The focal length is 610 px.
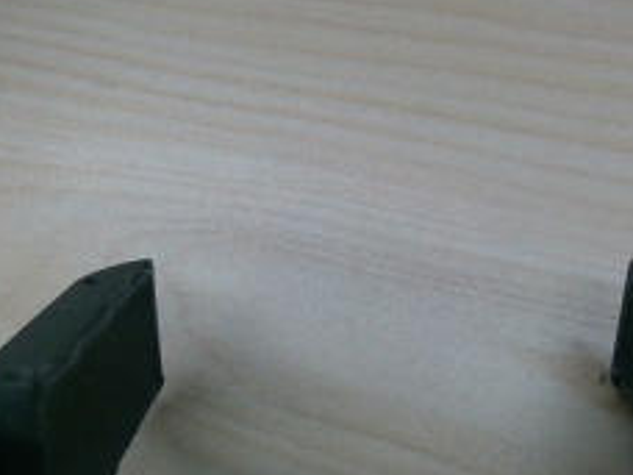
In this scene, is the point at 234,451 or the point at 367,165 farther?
the point at 367,165

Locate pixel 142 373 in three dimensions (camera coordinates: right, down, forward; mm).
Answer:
(-24, 19, 85)

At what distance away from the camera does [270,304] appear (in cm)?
11.4

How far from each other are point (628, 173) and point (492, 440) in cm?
6.4

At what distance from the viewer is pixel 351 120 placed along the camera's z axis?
136 millimetres

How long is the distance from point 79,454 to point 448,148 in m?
0.094

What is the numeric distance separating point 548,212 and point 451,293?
2.7cm

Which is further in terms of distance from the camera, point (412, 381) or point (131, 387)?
point (412, 381)

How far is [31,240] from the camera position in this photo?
12.6 cm

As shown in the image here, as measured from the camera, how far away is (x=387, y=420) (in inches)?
3.99

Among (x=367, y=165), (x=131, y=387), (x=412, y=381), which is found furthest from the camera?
(x=367, y=165)

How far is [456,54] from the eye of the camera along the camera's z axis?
5.70 inches

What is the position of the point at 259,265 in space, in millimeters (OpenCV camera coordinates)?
(-11, 5, 119)

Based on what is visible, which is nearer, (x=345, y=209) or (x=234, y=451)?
(x=234, y=451)

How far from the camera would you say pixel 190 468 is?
0.328 feet

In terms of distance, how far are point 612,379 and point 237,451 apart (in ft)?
0.212

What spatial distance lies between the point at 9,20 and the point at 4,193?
58 mm

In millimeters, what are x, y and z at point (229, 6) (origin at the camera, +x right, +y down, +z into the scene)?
(-23, -60, 160)

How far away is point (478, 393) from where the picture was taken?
10.3 cm

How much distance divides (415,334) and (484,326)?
0.013m

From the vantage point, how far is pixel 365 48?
0.486 feet

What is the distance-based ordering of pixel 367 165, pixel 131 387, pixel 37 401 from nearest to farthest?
pixel 37 401 → pixel 131 387 → pixel 367 165

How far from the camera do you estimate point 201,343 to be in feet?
0.365
